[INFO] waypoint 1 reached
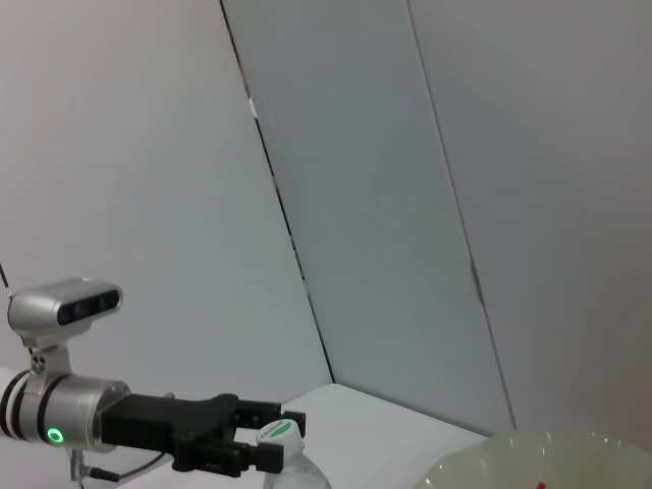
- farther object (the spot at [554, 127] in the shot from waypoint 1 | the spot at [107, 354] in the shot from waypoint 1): The spot at [107, 354] in the shot from waypoint 1.
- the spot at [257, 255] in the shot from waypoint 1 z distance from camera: 96.5 centimetres.
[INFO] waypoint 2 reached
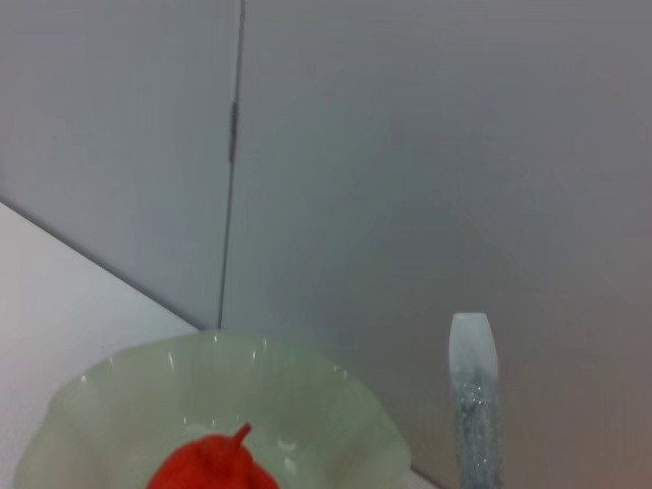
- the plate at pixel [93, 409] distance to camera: 39.4 centimetres.
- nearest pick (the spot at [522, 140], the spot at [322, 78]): The spot at [522, 140].
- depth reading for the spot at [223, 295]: 54.5 centimetres.
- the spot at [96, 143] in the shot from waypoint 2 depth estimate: 60.1 centimetres.
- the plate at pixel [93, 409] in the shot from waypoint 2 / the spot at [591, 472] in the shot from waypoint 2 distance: 30.7 centimetres.
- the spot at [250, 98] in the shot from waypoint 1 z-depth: 96.0 centimetres.
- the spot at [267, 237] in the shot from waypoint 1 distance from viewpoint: 97.4 centimetres.
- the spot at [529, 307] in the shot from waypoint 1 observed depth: 61.4 centimetres.
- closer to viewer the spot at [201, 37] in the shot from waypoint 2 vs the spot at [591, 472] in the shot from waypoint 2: The spot at [591, 472] in the shot from waypoint 2.
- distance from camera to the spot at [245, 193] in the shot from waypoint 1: 95.8 centimetres.
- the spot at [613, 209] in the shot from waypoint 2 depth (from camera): 32.9 centimetres.
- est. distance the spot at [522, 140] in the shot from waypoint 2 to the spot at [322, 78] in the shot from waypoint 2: 14.5 centimetres.
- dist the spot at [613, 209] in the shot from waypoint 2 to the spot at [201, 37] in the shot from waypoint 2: 32.5 centimetres.
